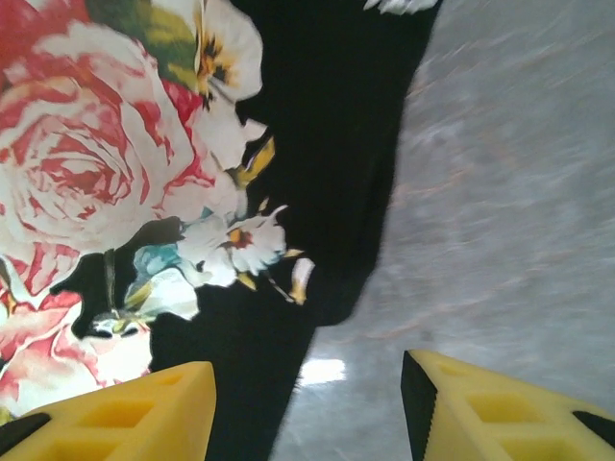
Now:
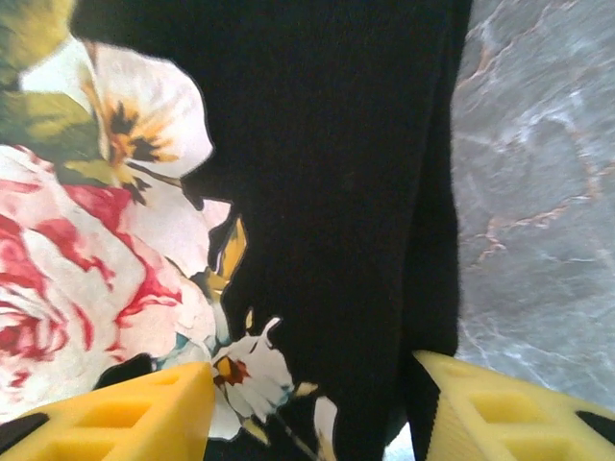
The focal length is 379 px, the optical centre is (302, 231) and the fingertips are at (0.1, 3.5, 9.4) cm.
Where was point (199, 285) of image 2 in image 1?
[232, 176]
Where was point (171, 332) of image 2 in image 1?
[200, 205]
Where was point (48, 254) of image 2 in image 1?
[135, 125]
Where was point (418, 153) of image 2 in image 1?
[384, 129]
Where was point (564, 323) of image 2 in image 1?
[423, 256]
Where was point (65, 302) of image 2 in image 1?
[136, 164]
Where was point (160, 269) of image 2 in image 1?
[204, 159]
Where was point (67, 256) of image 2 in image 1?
[148, 131]
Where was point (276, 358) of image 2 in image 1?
[276, 232]
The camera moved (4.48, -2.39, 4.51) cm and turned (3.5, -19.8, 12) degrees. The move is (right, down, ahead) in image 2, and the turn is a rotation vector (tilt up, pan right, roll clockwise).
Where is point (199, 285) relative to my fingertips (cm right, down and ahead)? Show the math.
In image 1: (232, 176)
Lens distortion: small
With the camera's turn undone = (232, 176) rotated by (-3.5, 19.8, -12) degrees = (356, 202)
Disparity in x = 356 − 199 = 157 px
Pixels from centre = 356 − 302 = 54 px
Depth = (focal length × move right − pixels from centre × move ahead) / disparity = (379 × 4.48 − 54 × 4.51) / 157 = (1697.92 − 243.54) / 157 = 1454.38 / 157 = 9.3 cm
Right of the camera = (x − centre x) × depth / focal length = (199 − 302) × 9.3 / 379 = -2.5 cm
Down from the camera = (y − centre y) × depth / focal length = (285 − 231) × 9.3 / 379 = 1.3 cm
From the fingertips = (right, down, depth) − fingertips = (-2.5, 1.3, 9.3) − (0.1, 3.5, 9.4) = (-2.6, -2.2, -0.1) cm
Between the fingers? no
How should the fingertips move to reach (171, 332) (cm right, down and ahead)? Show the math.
In image 1: (200, 205)
Lens distortion: small
With the camera's turn undone = (200, 205) rotated by (-3.5, 19.8, -12) degrees = (332, 236)
Disparity in x = 332 − 171 = 161 px
Pixels from centre = 332 − 302 = 30 px
Depth = (focal length × move right − pixels from centre × move ahead) / disparity = (379 × 4.48 − 30 × 4.51) / 161 = (1697.92 − 135.3) / 161 = 1562.62 / 161 = 9.7 cm
Right of the camera = (x − centre x) × depth / focal length = (171 − 302) × 9.7 / 379 = -3.4 cm
Down from the camera = (y − centre y) × depth / focal length = (332 − 231) × 9.7 / 379 = 2.6 cm
From the fingertips = (right, down, depth) − fingertips = (-3.4, 2.6, 9.7) − (0.1, 3.5, 9.4) = (-3.5, -0.9, 0.3) cm
Between the fingers? maybe
